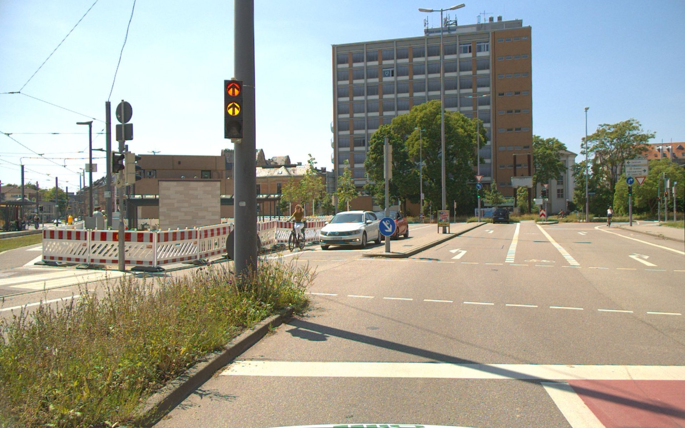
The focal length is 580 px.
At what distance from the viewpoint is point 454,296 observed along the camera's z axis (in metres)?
10.4

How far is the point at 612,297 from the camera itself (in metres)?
10.4

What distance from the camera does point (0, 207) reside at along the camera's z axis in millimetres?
56483

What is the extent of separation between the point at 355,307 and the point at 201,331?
12.6ft

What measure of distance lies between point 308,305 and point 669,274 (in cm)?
980

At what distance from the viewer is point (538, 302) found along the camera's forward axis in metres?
9.86

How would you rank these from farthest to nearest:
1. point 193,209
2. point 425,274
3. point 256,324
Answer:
1. point 193,209
2. point 425,274
3. point 256,324

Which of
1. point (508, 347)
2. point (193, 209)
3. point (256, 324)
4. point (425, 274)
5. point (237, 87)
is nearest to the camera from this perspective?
point (508, 347)

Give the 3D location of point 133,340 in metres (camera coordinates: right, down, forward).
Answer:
(-1.78, 1.03, 4.78)

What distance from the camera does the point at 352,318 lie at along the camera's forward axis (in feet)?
27.2

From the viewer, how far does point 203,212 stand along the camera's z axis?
2631 centimetres

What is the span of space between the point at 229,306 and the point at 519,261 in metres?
12.3

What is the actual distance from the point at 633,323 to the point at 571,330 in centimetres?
120

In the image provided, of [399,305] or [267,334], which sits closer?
[267,334]

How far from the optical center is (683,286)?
11808mm

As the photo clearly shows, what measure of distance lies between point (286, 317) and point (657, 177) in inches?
3284

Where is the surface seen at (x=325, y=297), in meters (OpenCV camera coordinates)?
(-0.40, 1.46, 10.13)

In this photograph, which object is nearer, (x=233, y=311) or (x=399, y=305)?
(x=233, y=311)

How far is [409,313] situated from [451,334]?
1.29 metres

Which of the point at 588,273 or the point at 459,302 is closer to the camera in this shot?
the point at 459,302

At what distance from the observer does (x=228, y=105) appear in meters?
8.26

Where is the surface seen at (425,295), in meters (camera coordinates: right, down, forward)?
(1.41, 1.47, 10.44)

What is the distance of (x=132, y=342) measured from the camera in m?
4.75
